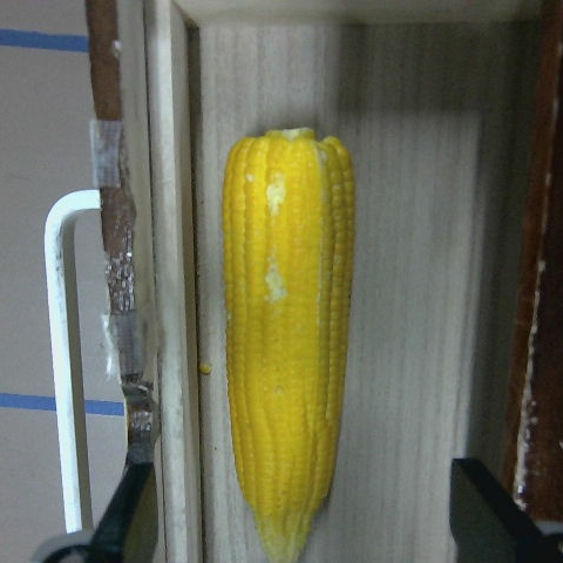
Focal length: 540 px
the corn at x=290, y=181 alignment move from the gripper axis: 1 mm to the left, 89 mm up.
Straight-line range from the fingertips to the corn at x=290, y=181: 97 mm.
